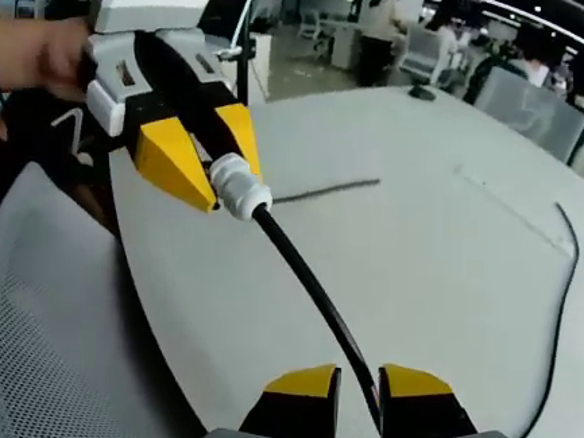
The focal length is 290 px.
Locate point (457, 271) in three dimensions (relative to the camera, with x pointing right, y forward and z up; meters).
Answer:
(0.210, 0.317, -0.068)

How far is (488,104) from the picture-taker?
0.885 meters

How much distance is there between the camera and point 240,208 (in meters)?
0.108

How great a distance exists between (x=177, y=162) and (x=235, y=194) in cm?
2.8

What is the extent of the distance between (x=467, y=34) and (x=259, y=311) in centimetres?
394.5

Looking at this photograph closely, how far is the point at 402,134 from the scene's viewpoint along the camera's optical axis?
1.990 feet

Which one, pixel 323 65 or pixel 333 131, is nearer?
pixel 333 131

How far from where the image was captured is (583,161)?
170.6cm

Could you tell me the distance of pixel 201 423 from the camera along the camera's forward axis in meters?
0.193

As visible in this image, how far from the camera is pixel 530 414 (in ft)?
0.539

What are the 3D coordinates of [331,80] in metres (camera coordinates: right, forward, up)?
(0.444, 3.412, 1.826)

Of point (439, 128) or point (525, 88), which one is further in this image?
point (525, 88)

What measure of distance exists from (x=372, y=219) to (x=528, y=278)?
0.837 ft

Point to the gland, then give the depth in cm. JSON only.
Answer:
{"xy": [236, 182], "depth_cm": 11.2}

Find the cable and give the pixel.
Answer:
[314,290]

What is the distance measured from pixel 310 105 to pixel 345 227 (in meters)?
0.437

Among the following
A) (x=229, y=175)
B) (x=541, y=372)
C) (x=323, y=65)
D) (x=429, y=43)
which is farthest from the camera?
(x=323, y=65)

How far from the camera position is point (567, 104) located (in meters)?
0.623

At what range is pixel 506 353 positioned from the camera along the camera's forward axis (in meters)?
0.225
